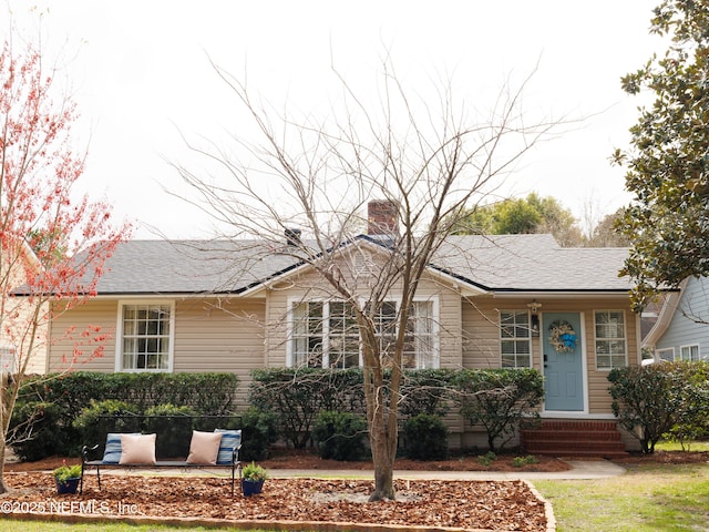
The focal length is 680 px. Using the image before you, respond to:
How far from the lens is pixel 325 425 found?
1190 centimetres

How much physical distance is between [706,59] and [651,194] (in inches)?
67.0

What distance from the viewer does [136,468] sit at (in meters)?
8.77

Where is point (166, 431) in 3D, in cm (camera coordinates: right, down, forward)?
(-313, 276, 1137)

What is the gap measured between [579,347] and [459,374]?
10.6 feet

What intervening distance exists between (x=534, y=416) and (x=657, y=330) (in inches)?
423

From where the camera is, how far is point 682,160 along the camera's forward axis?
8.31 metres

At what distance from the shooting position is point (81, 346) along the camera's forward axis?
14.3 meters

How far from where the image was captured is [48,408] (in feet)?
40.7

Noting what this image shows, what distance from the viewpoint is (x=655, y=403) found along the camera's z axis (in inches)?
482

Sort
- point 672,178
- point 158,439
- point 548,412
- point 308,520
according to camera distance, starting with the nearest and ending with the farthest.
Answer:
point 308,520, point 672,178, point 158,439, point 548,412

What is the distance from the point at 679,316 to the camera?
20062mm

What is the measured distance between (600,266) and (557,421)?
3539 millimetres

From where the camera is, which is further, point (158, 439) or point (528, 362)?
point (528, 362)

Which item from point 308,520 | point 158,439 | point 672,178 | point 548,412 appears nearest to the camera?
point 308,520

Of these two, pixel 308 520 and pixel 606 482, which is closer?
pixel 308 520

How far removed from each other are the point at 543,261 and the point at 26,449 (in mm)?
11085

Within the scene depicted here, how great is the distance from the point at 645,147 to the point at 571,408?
6.81 meters

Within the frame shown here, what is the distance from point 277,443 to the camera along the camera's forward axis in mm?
13438

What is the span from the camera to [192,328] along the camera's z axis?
1445cm

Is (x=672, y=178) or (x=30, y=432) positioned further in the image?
(x=30, y=432)

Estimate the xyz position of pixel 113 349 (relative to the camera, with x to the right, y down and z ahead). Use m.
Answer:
(-5.11, 1.77, 14.46)

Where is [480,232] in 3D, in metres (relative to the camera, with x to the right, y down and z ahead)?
(1.43, -0.38, 7.73)
